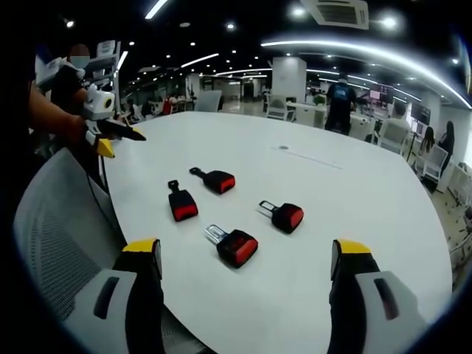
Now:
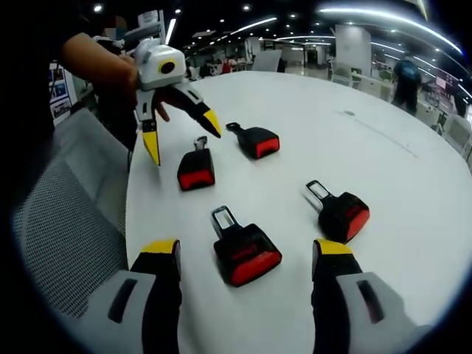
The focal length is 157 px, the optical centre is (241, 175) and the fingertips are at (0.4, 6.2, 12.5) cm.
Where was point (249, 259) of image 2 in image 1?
[240, 245]
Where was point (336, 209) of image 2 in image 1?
[280, 213]
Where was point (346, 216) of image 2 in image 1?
[287, 215]
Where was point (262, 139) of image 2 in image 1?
[223, 179]
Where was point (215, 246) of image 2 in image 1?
[217, 246]
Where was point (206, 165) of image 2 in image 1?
[191, 201]
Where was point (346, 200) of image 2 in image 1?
[286, 207]
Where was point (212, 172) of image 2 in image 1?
[196, 205]
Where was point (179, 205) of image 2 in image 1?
[178, 231]
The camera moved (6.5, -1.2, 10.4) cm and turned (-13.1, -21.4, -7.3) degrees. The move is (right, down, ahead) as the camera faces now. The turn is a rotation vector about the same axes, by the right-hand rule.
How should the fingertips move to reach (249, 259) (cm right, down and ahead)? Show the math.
Same point in image 1: (240, 245)
Lens distortion: small
With the camera's turn undone = (240, 245) rotated by (13.1, 21.4, 7.3) degrees = (292, 211)
Parallax in y = 211 − 259 = -48 px
Pixels from centre = 211 − 175 = 36 px
Depth = (focal length × move down − pixels from centre × move ahead) ÷ parallax = (157 × (-1.2) − 36 × 10.4) ÷ (-48) = (-188.4 − 374.4) ÷ (-48) = -562.8 ÷ (-48) = 11.7 cm
Right of the camera ≈ 0.7 cm
Down from the camera ≈ 7.0 cm
From the fingertips = (right, down, depth) − fingertips = (0.7, 7.0, 11.7) − (0.4, 6.2, 12.5) = (0.3, 0.8, -0.8) cm
Between the fingers? yes
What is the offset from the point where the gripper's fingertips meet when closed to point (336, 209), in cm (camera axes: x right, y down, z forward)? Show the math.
Same point in image 1: (280, 213)
Lens distortion: too large to triangulate
Depth ≈ 14.3 cm
Right of the camera ≈ 10.3 cm
Down from the camera ≈ 3.7 cm
From the fingertips = (right, down, depth) − fingertips = (10.3, 3.7, 14.3) − (0.4, 6.2, 12.5) = (9.9, -2.5, 1.8) cm
Between the fingers? no
